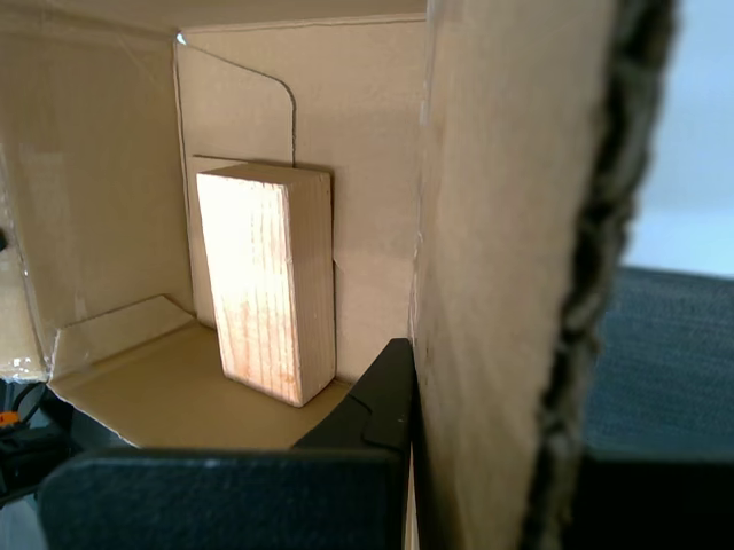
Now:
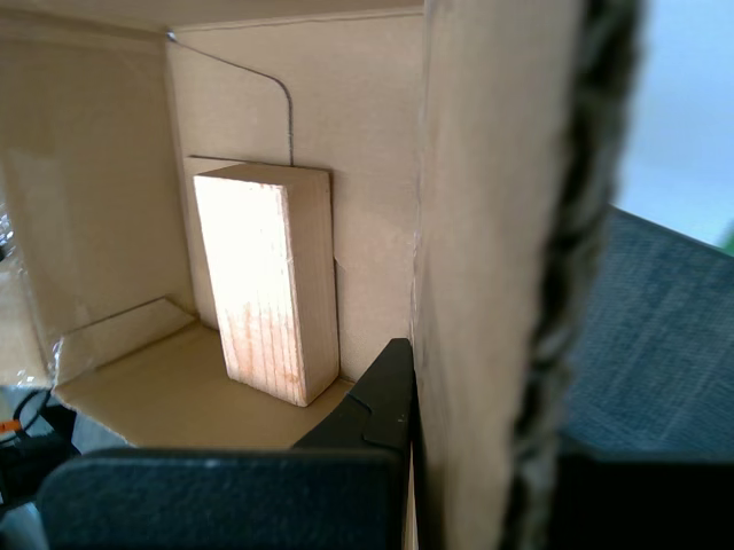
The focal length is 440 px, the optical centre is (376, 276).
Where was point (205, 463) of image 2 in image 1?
on the gripper
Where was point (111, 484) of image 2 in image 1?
on the gripper
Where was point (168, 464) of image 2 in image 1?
on the gripper
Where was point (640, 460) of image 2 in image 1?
on the gripper
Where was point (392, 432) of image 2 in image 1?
on the gripper
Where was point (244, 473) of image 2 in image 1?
on the gripper
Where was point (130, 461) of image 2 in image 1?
on the gripper
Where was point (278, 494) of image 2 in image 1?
on the gripper
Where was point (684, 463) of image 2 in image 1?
on the gripper
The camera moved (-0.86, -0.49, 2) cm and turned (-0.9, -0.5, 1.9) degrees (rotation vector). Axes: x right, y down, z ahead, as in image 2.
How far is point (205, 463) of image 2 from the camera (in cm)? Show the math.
Match in image 1: it moves with the camera, so can't triangulate
Depth by eye ≈ 3.2 cm
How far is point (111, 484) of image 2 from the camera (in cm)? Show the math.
Match in image 1: it moves with the camera, so can't triangulate
Depth by eye ≈ 3.3 cm
